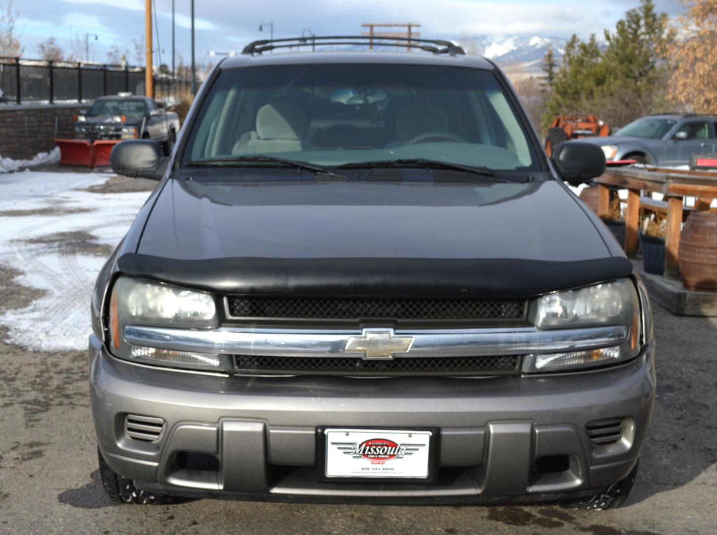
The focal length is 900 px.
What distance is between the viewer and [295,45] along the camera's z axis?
5164 millimetres

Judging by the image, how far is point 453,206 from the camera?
333 centimetres

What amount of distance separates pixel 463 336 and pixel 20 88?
24.6 metres

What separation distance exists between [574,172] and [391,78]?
981mm

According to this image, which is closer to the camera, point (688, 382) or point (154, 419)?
point (154, 419)

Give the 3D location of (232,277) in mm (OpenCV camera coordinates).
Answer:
(-378, 31, 2705)

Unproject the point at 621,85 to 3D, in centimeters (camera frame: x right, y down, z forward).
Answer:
(1159, -801, 3975)

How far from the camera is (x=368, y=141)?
4094mm

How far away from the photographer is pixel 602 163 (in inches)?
167

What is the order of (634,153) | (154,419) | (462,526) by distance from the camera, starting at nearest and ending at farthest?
(154,419) < (462,526) < (634,153)

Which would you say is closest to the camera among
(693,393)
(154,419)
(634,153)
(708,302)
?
(154,419)

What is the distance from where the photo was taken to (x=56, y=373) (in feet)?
16.5

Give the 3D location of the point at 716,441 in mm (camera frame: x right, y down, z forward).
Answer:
(1631, 792, 4105)

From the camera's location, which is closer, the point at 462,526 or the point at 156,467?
the point at 156,467

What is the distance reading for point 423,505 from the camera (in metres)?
2.84

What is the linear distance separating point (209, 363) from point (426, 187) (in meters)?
1.30

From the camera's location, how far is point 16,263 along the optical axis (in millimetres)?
8273

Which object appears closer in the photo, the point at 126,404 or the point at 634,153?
the point at 126,404

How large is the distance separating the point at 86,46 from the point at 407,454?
62.7m

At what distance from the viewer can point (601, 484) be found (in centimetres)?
281

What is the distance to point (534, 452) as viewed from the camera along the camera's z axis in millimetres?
2652

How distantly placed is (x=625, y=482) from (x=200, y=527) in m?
1.50

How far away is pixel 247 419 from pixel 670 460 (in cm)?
212
